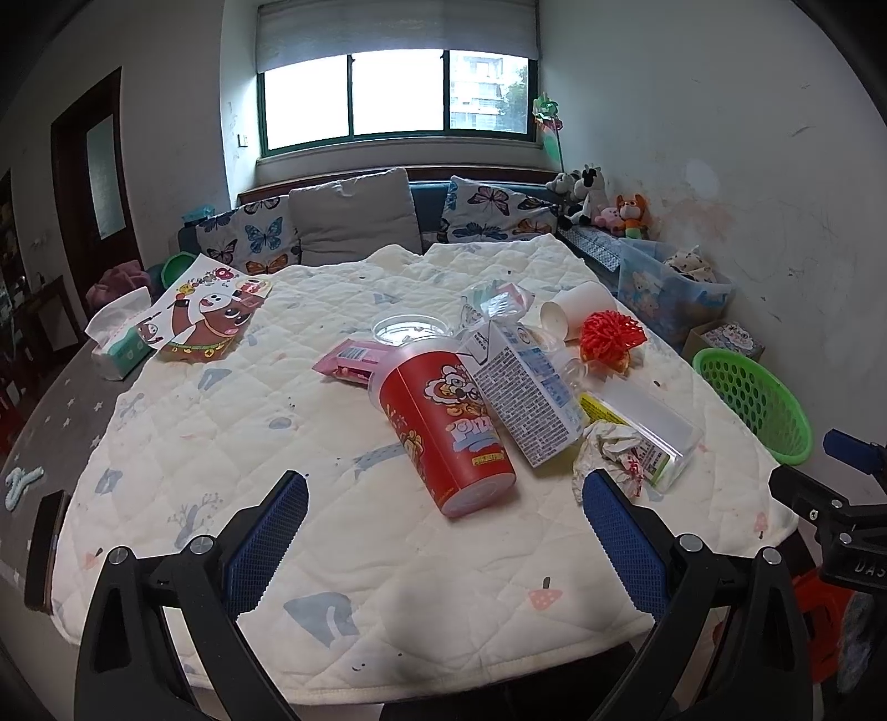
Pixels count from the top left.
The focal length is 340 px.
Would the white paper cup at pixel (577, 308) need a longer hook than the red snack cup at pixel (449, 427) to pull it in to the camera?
yes

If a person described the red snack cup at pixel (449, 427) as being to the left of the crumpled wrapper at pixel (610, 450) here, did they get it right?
yes

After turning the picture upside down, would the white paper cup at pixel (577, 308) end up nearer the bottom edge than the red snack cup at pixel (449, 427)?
yes

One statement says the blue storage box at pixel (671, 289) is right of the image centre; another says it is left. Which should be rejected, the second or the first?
the second

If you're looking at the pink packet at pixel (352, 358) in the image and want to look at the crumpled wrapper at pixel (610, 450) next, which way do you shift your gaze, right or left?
right

